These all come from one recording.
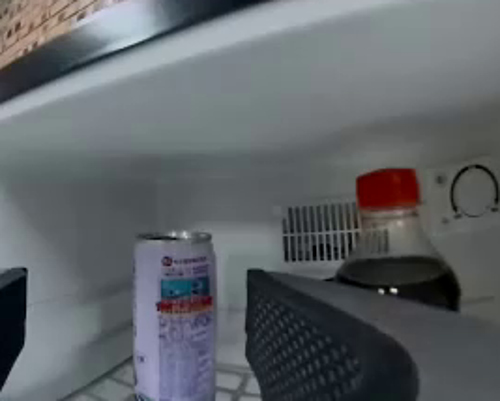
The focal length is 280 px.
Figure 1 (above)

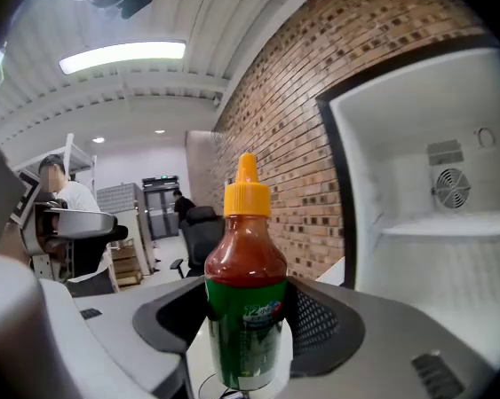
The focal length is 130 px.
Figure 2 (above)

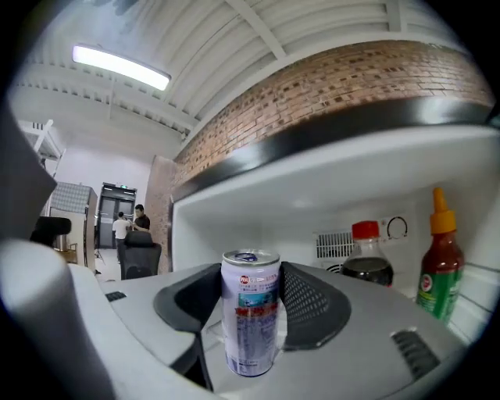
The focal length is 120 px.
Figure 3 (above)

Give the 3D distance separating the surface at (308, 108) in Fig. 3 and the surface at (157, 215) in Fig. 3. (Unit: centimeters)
306.6
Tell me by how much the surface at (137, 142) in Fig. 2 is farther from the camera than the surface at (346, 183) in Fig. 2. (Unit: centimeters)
442.8
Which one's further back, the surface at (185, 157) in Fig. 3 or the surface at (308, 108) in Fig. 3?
surface at (185, 157) in Fig. 3
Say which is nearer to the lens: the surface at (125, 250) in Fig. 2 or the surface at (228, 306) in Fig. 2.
surface at (228, 306) in Fig. 2
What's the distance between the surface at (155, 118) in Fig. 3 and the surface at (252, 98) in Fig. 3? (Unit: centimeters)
180.8
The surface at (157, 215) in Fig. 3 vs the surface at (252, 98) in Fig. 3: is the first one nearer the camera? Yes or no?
no
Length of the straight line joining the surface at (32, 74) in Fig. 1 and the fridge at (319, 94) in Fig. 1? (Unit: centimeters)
10.1
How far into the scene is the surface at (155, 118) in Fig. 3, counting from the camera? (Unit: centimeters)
143.3
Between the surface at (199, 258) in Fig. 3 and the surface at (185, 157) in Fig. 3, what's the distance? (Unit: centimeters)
182.6
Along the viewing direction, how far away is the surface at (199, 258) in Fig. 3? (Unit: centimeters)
14.9
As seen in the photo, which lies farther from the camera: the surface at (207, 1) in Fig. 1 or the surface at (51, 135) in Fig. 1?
surface at (51, 135) in Fig. 1
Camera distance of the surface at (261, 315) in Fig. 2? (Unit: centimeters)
7.1
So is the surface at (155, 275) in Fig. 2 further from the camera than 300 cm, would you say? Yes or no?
no
